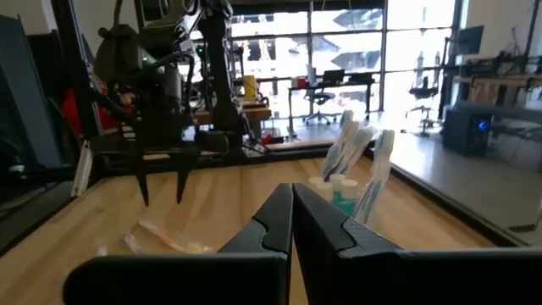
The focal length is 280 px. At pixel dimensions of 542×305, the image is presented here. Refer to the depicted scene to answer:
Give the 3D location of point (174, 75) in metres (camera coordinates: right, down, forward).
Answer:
(-0.137, -0.107, 0.397)

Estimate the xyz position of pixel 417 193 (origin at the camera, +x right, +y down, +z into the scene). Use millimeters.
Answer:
(290, 85, 540)

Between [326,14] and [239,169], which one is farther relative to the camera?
[326,14]

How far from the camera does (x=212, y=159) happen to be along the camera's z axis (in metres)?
0.761

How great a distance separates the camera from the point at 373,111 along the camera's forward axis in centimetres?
423.1

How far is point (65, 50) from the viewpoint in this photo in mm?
639

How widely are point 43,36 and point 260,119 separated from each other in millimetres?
2849

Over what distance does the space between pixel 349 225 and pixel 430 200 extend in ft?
1.722

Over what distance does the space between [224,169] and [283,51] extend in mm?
3940

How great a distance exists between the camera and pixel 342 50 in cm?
433.8

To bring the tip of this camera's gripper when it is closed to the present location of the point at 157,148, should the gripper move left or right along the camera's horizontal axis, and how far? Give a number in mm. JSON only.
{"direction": "left", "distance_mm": 170}

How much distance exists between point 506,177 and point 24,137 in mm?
4560

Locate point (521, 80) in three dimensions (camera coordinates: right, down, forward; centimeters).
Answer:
(238.1, -66.3, 258.3)

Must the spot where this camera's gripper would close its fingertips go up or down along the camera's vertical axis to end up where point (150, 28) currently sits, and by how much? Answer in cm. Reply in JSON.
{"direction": "up", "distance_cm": 20.3}

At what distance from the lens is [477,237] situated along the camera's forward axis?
1.310 ft

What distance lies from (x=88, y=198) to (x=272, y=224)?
678mm

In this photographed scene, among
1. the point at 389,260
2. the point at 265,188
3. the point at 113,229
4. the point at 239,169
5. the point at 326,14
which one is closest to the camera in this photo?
the point at 389,260

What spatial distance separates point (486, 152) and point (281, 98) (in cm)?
263.5

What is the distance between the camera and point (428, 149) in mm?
3177

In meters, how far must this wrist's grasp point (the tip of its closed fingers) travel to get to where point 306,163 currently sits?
0.648

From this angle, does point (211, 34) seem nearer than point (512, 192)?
Yes

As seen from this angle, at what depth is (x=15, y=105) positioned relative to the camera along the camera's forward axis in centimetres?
268.2

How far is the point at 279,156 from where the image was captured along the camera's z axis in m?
0.776

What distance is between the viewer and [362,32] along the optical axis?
4.269 metres

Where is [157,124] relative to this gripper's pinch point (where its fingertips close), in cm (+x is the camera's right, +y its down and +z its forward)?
(-16.3, -5.3, 26.6)

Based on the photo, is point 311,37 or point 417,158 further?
point 311,37

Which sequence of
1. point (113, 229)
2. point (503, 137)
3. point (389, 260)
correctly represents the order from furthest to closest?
point (503, 137)
point (113, 229)
point (389, 260)
